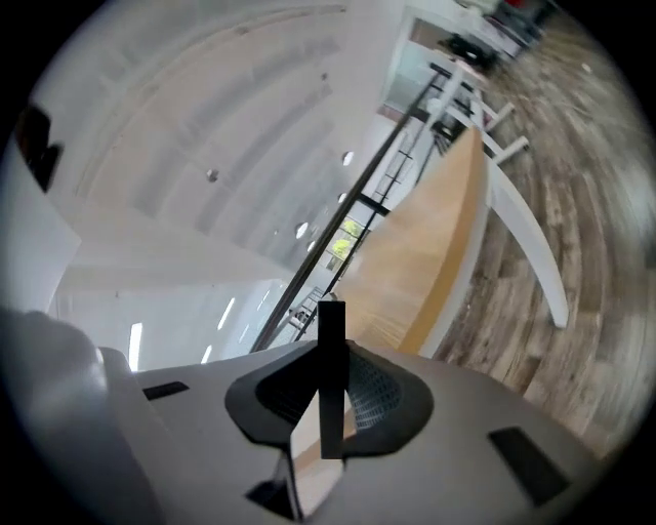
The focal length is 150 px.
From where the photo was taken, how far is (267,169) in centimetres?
364.7

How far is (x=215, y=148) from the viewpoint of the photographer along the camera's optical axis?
6.958 ft

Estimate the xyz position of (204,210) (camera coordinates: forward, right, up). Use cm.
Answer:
(268.8, -272.2, 113.6)

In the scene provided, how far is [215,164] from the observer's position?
2348 mm

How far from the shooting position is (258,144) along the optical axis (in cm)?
294.6

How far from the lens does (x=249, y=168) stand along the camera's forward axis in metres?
3.155

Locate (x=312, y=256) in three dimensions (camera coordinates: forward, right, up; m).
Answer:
(1.036, -0.130, 0.045)

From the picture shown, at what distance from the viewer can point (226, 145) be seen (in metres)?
2.279

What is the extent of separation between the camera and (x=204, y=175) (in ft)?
7.428

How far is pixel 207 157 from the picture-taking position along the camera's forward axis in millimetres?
2088

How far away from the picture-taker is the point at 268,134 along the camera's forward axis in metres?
2.993
